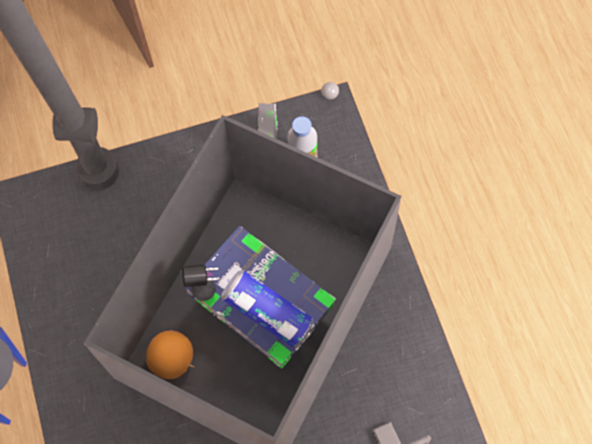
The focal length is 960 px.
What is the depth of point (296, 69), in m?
2.667
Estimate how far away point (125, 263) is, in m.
1.605
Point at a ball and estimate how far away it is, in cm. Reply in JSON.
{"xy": [329, 90], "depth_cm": 168.8}
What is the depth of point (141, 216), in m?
1.636
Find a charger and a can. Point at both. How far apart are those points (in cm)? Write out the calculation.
Charger: at (196, 276), depth: about 141.7 cm
Can: at (267, 308), depth: about 138.9 cm
Gap in the image plane: about 11.5 cm
Depth gap = 141.7 - 138.9 = 2.8 cm
Straight-line distance = sqrt(gap in the image plane^2 + depth gap^2) = sqrt(11.5^2 + 2.8^2) = 11.8 cm
